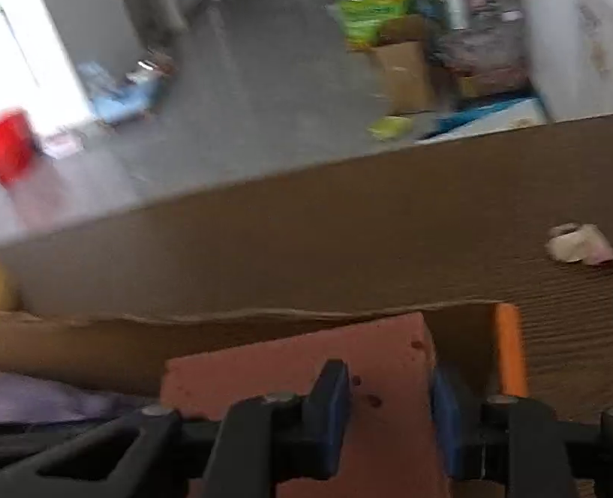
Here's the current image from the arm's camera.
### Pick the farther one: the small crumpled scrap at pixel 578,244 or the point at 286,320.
The small crumpled scrap at pixel 578,244

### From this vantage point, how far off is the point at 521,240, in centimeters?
Around 29.0 centimeters

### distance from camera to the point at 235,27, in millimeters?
Around 3506 millimeters

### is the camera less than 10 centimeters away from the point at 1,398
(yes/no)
No

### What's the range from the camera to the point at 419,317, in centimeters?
Around 16.3 centimeters

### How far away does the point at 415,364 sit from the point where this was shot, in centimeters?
Around 15.2 centimeters

